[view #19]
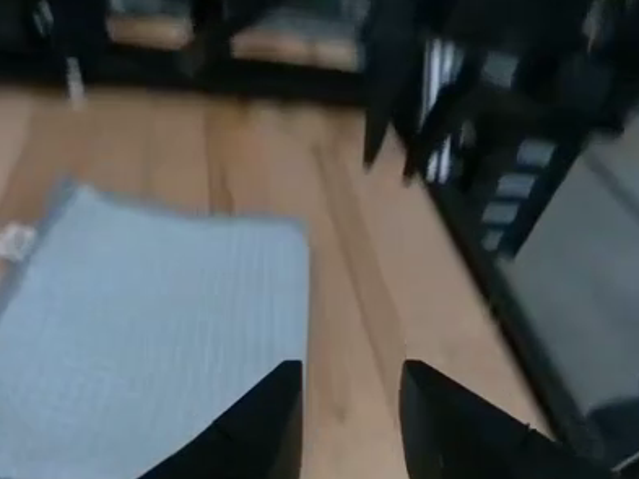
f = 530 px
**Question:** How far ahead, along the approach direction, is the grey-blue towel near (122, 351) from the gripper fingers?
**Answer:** 163 mm

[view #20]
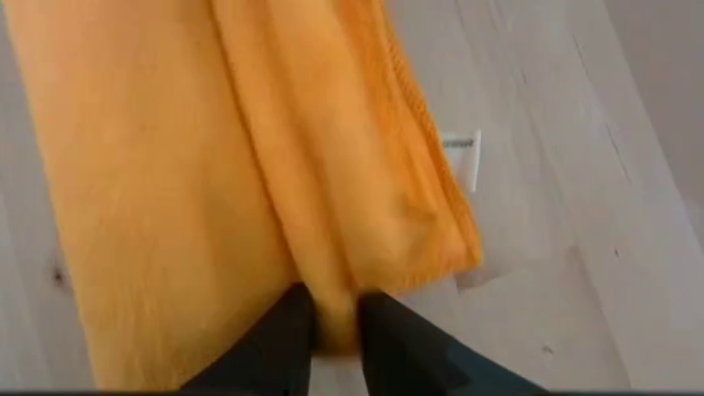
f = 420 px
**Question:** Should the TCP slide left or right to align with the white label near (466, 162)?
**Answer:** right

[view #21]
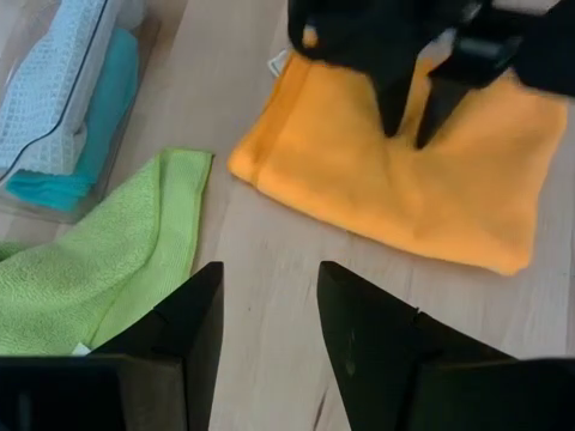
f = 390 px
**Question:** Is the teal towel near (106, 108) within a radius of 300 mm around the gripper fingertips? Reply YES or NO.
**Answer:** YES

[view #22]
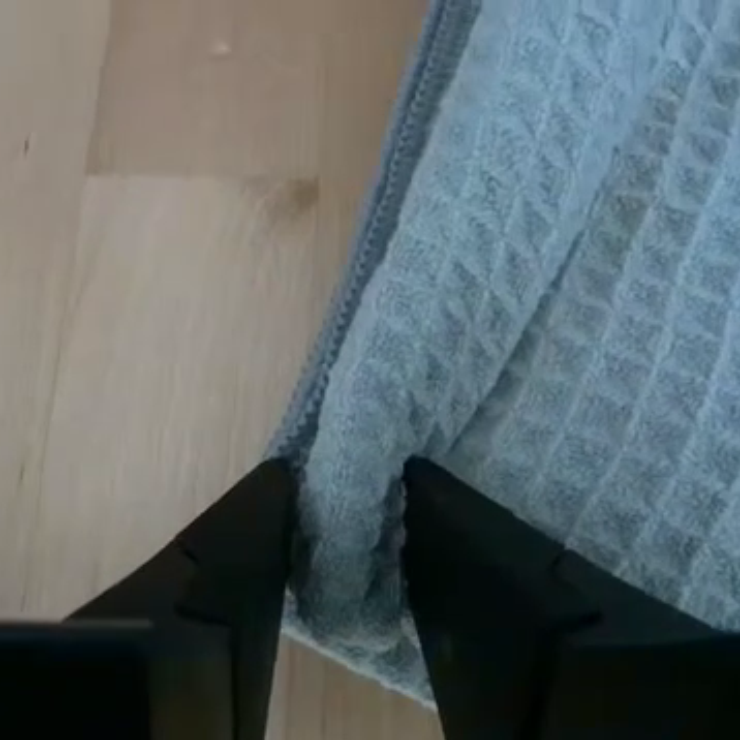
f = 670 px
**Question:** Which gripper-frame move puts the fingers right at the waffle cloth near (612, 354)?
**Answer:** right: 41 mm, then up: 23 mm, then forward: 3 mm

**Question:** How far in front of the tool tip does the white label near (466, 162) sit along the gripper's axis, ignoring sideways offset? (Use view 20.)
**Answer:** 42 mm

